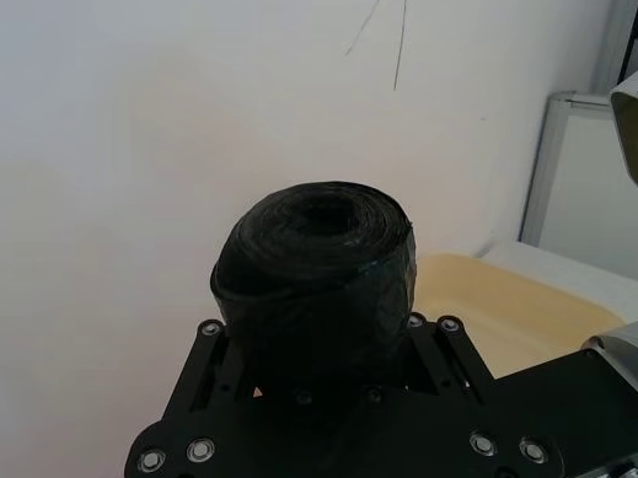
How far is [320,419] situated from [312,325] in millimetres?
23

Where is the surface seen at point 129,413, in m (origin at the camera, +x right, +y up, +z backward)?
(-0.138, -0.127, -0.347)

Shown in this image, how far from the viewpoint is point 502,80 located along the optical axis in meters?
0.656

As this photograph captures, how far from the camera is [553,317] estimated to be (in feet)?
1.948

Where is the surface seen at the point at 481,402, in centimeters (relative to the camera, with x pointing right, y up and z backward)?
(4.4, -4.4, -13.1)

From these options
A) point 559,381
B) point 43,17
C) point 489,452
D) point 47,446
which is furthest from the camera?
point 47,446

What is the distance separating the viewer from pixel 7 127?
233 millimetres

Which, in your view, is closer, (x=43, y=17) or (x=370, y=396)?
(x=370, y=396)

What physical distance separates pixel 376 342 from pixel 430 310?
1.915 feet

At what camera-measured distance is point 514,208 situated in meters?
0.878

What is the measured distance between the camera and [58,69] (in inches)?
9.53

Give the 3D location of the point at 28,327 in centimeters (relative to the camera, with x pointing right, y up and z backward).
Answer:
(-16.6, -5.1, -27.2)

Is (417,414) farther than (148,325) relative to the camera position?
No

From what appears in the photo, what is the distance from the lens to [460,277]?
26.34 inches

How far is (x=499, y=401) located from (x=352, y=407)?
0.141 ft

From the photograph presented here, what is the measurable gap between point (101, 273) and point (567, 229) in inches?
32.75

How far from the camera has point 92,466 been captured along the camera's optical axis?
340mm

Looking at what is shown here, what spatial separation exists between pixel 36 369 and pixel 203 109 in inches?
7.49

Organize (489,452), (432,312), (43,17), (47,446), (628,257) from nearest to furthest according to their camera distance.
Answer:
(489,452) → (43,17) → (47,446) → (432,312) → (628,257)

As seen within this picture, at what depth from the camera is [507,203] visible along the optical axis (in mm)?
841

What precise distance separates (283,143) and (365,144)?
0.113 m

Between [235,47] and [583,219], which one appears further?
[583,219]

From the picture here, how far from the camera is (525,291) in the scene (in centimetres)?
61.3
